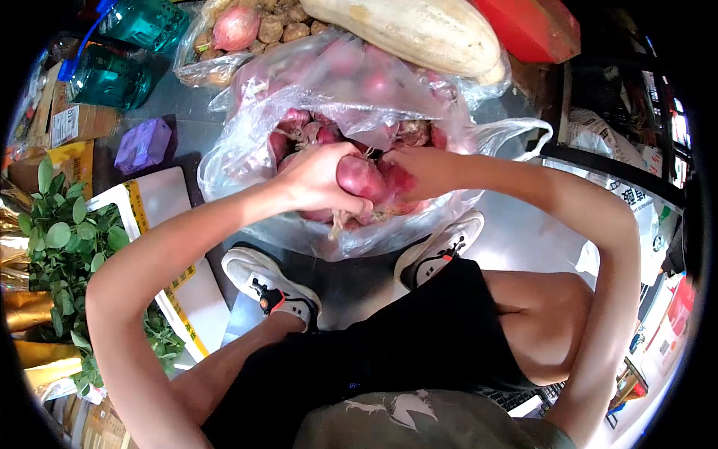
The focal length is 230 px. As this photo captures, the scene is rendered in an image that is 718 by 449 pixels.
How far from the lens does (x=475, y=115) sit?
0.467 m

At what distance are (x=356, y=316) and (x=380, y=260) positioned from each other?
8.20 inches

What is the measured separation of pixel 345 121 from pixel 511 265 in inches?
30.38

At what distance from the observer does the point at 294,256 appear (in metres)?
0.547

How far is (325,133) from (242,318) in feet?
1.792

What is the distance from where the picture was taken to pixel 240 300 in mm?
587

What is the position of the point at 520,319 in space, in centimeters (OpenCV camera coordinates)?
(20.2, 10.3, 20.2)

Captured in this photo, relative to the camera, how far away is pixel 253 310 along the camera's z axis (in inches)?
23.70

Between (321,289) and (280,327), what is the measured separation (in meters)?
0.226

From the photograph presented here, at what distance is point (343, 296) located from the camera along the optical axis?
0.619 m

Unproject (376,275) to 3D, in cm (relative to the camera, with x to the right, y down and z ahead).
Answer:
(7.2, 11.4, 59.8)

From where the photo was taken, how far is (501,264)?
2.232 feet

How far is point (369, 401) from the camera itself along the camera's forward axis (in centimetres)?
19.9

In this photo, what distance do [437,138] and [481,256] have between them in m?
0.471

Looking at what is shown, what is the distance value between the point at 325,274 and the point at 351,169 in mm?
354

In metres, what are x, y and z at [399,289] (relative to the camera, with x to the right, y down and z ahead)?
(0.139, 0.160, 0.623)

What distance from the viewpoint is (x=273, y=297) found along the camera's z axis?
0.455 metres

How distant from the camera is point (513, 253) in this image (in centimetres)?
67.0
